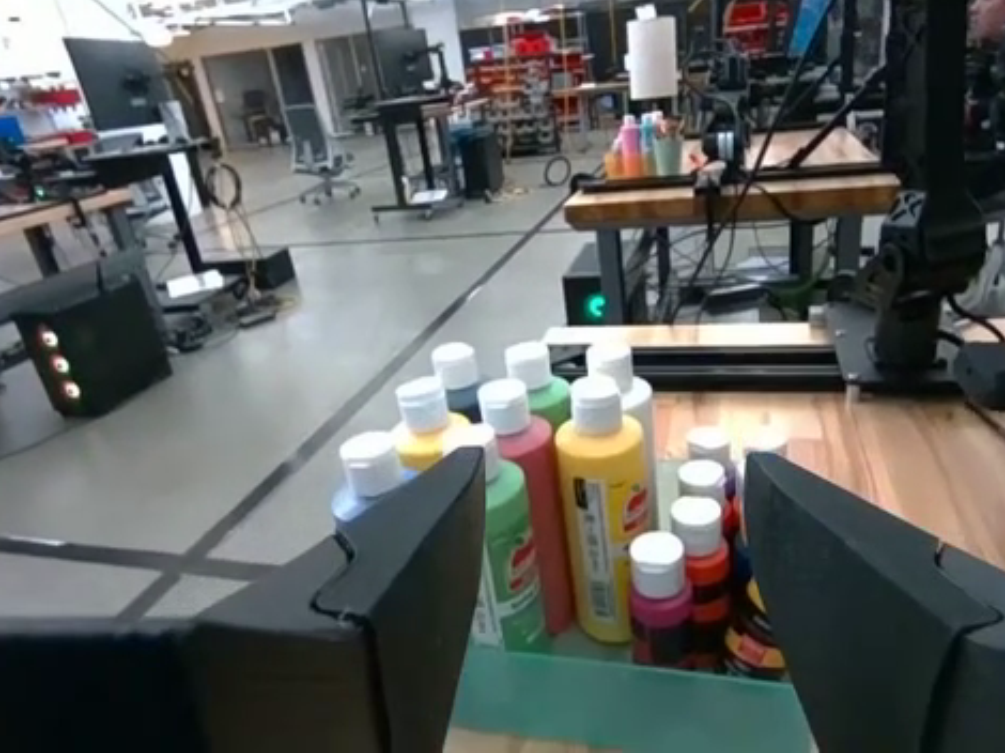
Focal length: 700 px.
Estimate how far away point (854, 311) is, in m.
0.782
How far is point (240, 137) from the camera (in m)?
5.513
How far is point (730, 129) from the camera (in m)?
1.469
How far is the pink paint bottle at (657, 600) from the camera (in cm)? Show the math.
Physical size ≈ 3.0 cm
Edge pixels: (631, 601), (690, 599)
Size in the image = sqrt((690 - 631)^2 + (601 - 599)^2) = 59 px
Distance from the camera = focal length * physical size / size in the image = 700 * 3.0 / 59 = 35.6 cm
